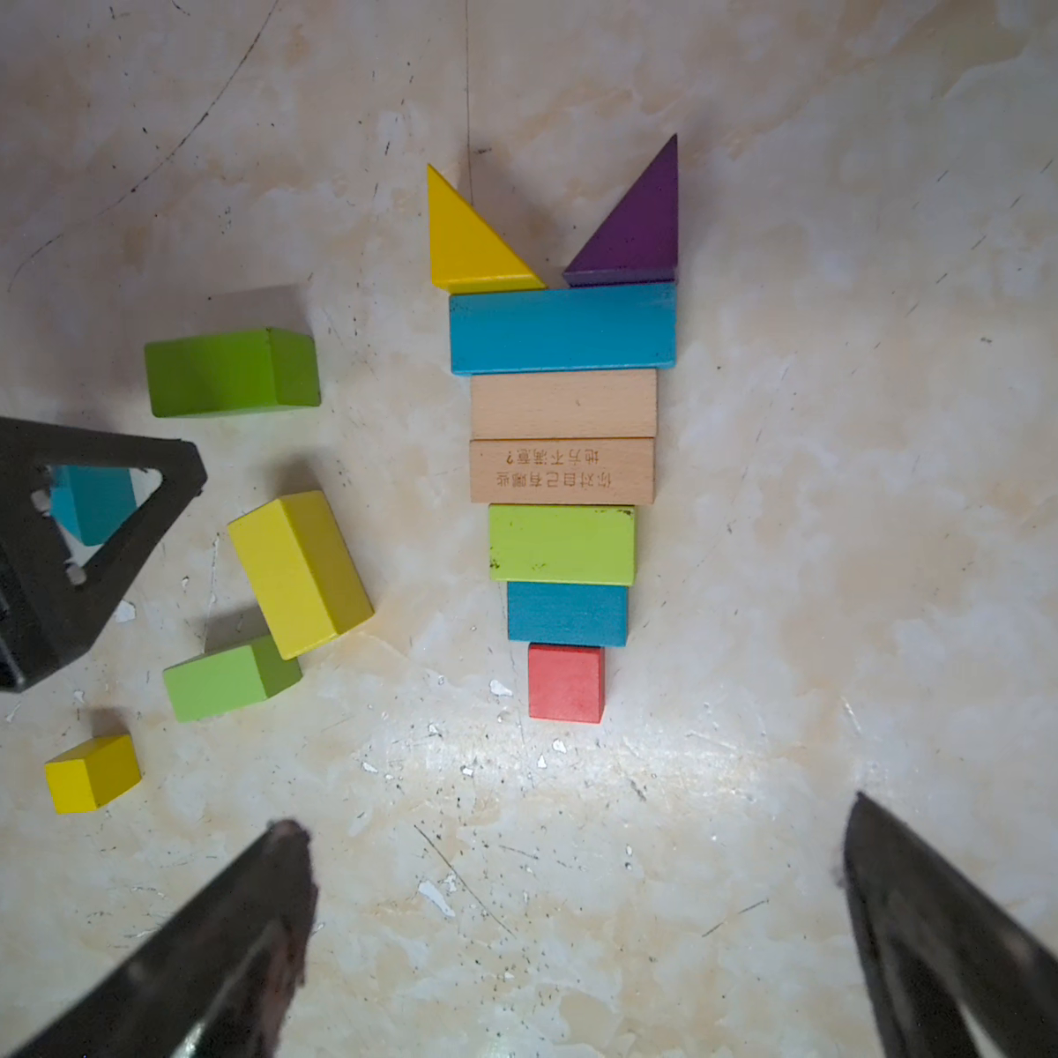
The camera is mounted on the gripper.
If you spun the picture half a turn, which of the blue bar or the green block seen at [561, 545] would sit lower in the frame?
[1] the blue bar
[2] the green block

1

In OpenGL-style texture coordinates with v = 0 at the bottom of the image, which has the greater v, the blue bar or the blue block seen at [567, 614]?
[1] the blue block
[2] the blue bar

2

